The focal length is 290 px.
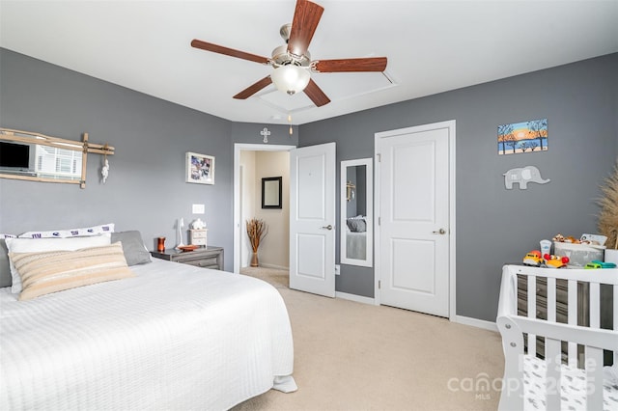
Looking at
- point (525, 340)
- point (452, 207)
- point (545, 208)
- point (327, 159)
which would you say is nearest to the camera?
point (525, 340)

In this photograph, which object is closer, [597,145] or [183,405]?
[183,405]

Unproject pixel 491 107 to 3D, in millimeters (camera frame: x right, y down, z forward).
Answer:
(1813, -976, 2852)

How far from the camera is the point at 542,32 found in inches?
80.4

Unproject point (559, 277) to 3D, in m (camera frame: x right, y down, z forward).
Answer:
(1.25, 0.36, 1.43)

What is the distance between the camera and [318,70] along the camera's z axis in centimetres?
183

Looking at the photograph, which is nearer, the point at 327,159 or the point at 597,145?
the point at 597,145

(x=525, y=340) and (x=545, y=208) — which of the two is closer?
(x=525, y=340)

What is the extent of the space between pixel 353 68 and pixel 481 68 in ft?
5.00

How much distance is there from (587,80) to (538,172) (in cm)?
82

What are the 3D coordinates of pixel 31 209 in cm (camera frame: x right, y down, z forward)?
(-228, 4, 235)

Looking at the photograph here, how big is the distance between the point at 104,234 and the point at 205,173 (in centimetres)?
154

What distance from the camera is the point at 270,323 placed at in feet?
5.70

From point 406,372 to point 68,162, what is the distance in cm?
329

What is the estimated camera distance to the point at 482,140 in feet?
9.54

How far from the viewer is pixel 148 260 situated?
2.57m

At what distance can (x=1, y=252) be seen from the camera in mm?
1963

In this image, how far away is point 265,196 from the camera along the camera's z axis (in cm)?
585

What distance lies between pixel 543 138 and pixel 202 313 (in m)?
3.12

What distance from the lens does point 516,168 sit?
2721mm

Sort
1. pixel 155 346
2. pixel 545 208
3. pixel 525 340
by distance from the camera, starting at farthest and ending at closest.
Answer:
pixel 545 208 > pixel 525 340 > pixel 155 346

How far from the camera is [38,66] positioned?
7.91 ft

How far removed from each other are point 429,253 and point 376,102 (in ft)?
6.09
